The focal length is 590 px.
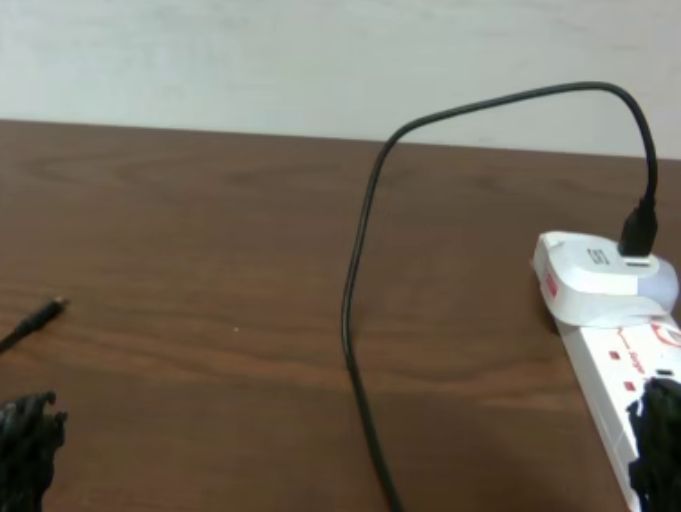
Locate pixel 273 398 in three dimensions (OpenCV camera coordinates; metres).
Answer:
(-0.036, 0.077, 0.319)

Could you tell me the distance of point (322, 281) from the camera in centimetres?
40.6

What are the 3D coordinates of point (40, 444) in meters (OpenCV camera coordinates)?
(-0.049, 0.031, 0.095)

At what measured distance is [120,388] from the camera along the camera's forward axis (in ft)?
1.049

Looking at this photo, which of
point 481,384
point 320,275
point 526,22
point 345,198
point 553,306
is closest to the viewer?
point 481,384

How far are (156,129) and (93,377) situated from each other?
355 millimetres

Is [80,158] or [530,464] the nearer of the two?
[530,464]

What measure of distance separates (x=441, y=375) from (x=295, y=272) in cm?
13.0

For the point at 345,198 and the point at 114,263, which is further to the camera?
the point at 345,198

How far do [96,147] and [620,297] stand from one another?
0.483 metres

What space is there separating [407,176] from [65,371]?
332 millimetres

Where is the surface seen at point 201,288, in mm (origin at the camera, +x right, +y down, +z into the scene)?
(-94, 22, 394)

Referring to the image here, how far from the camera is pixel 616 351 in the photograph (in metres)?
0.323

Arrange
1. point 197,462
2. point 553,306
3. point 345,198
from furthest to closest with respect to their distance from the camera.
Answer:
point 345,198 > point 553,306 > point 197,462

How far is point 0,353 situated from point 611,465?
33.7 cm

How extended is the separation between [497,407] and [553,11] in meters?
0.387

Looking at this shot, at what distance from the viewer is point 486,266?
0.425m

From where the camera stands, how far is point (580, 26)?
21.06 inches

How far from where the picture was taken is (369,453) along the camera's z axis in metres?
0.291

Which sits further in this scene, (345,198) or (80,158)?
(80,158)

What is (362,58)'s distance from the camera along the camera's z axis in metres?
0.560

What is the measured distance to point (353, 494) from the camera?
0.272 metres

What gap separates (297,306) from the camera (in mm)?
383
